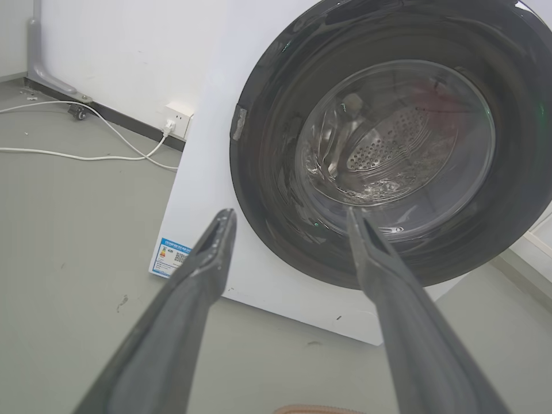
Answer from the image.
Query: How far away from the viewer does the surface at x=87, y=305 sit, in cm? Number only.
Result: 59.5
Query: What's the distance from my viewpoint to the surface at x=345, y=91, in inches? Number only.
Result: 16.2
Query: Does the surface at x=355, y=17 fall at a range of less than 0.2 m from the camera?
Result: no
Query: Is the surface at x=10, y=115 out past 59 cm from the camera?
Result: yes
